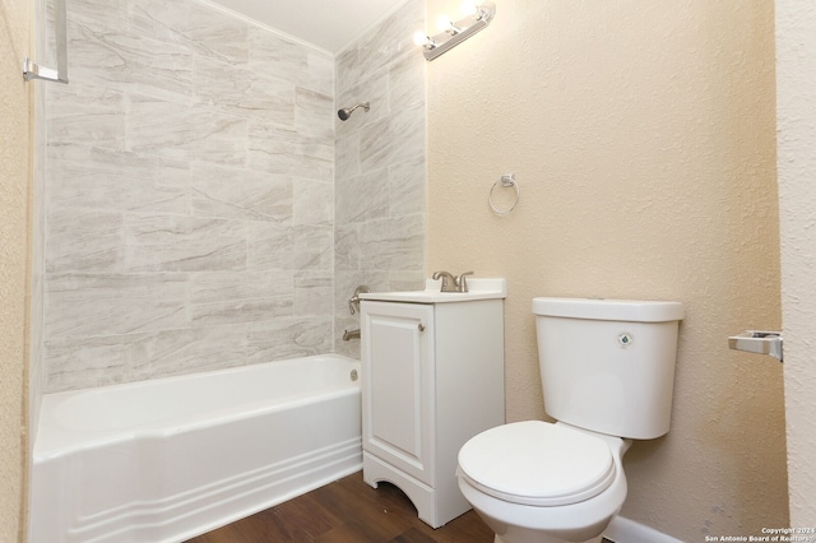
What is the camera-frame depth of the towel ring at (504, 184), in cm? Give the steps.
Edge pixels: (504, 174), (504, 215)
Actual size parallel to the image plane: about 17.4 cm
Size in pixels = 215 - 174 = 41 px
Focal length: about 390 px
Depth = focal length * actual size / size in pixels = 390 * 17.4 / 41 = 165.5 cm
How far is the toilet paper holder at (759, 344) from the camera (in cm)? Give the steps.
Edge pixels: (728, 337), (783, 351)
Actual size parallel to the image plane: about 10.1 cm
Size in pixels = sqrt((783 - 728)^2 + (351 - 337)^2) = 57 px
Depth = focal length * actual size / size in pixels = 390 * 10.1 / 57 = 69.1 cm
